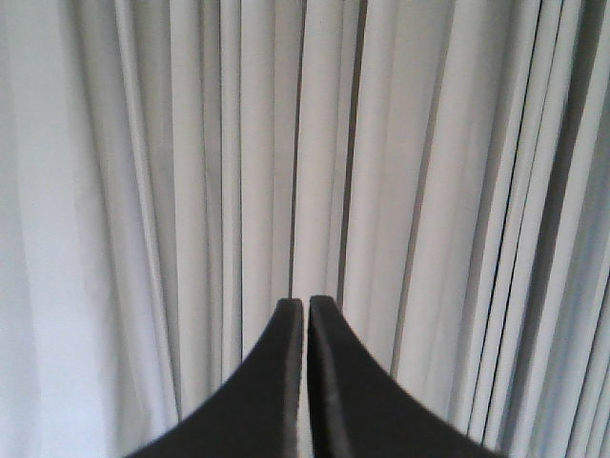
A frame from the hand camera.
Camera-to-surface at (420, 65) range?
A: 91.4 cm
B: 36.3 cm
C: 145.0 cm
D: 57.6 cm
A
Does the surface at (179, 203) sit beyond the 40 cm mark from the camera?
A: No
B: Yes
B
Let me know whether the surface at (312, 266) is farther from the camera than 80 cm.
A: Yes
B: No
A
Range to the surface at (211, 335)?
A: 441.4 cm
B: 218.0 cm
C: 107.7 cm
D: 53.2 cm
C
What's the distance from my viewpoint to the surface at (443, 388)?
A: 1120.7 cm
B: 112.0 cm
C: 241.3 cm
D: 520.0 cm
B
